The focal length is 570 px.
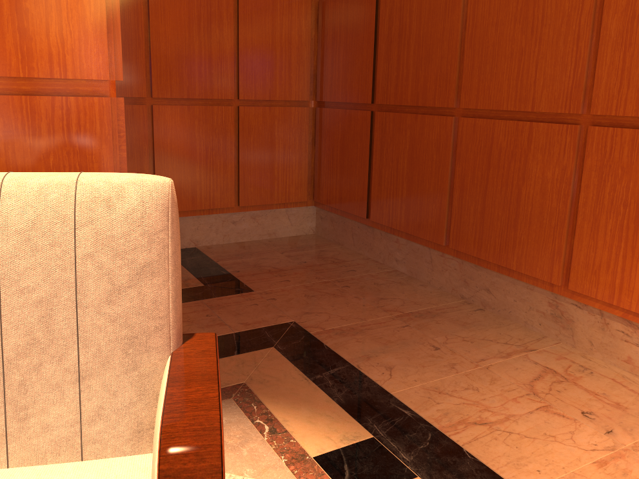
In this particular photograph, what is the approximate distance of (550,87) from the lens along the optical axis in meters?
2.62

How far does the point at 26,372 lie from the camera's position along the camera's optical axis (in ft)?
3.91

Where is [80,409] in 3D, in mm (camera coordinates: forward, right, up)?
(1222, -504, -358)

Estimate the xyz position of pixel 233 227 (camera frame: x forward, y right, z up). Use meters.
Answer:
(4.42, -0.67, 0.09)

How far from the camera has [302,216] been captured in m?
4.71

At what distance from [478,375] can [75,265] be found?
1.80 m

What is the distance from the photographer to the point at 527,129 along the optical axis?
109 inches

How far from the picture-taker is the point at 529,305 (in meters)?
2.94

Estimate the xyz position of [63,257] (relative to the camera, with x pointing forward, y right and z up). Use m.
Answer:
(1.18, -0.53, -0.04)

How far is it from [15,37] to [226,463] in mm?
1393

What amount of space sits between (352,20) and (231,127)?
3.78 feet

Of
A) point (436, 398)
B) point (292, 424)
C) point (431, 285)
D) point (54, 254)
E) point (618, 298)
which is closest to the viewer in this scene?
point (54, 254)

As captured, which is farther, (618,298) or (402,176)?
(402,176)

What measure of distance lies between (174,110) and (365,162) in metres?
1.38

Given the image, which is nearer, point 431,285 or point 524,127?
point 524,127

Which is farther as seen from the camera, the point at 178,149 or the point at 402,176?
the point at 178,149

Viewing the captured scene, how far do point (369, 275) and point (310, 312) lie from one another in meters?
0.77

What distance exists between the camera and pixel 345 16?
400 cm

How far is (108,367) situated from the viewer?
123 centimetres

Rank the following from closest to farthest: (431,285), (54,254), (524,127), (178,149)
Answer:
(54,254) → (524,127) → (431,285) → (178,149)

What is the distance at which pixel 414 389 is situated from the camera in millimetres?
2314

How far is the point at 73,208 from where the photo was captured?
119 cm

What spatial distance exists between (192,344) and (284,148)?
3241 millimetres
